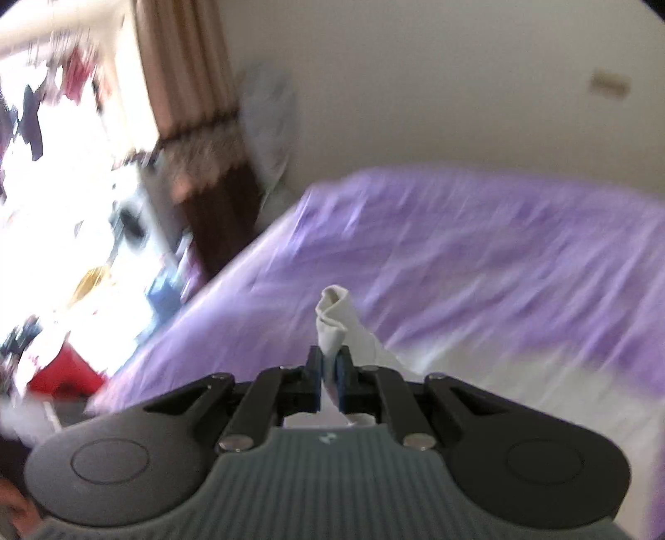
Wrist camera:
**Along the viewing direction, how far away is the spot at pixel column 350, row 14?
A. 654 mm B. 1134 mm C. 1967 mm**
B.

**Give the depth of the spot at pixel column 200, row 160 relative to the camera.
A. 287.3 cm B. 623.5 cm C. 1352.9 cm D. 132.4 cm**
D.

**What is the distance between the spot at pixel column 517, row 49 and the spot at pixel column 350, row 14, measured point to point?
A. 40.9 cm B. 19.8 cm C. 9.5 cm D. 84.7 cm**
D.

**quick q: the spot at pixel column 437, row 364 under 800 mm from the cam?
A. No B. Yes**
B.

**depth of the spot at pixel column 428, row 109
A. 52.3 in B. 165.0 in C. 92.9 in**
A.

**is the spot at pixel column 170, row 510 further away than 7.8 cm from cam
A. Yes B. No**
B.

